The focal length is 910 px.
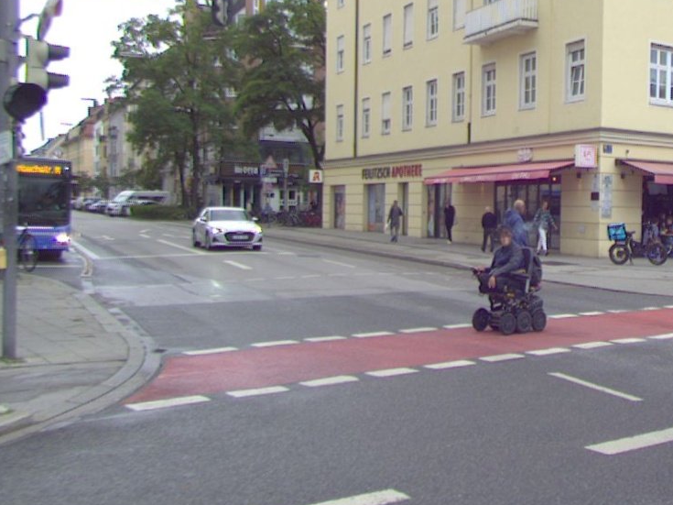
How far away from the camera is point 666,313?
43.2 feet

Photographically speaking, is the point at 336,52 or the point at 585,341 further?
the point at 336,52

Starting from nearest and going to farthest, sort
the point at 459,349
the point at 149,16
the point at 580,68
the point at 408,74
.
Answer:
the point at 459,349 < the point at 580,68 < the point at 408,74 < the point at 149,16

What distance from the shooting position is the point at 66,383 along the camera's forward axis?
840 centimetres

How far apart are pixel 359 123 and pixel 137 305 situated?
112 feet

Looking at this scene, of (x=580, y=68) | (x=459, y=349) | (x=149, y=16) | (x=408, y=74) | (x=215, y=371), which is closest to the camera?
(x=215, y=371)

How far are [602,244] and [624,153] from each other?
9.53 ft

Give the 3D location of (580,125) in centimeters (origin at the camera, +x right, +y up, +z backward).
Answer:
(781, 393, -2823)

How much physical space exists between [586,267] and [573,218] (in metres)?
6.36

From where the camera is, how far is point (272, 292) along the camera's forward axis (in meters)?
16.9

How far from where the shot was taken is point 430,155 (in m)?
39.0

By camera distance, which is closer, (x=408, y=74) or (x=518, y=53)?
(x=518, y=53)

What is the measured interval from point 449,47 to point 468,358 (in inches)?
1175

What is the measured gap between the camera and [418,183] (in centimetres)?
4034

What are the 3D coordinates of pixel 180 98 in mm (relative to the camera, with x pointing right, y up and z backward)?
(-10947, 10830, -69432)

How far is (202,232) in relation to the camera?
107 feet

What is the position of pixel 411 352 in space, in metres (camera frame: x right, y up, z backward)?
(0.81, -1.02, -9.71)

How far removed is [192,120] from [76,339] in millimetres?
62881

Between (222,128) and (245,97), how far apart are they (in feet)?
76.4

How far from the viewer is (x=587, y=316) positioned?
12.9 m

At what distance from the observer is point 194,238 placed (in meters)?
34.2

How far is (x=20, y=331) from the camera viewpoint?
1155 centimetres

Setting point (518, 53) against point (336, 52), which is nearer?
point (518, 53)
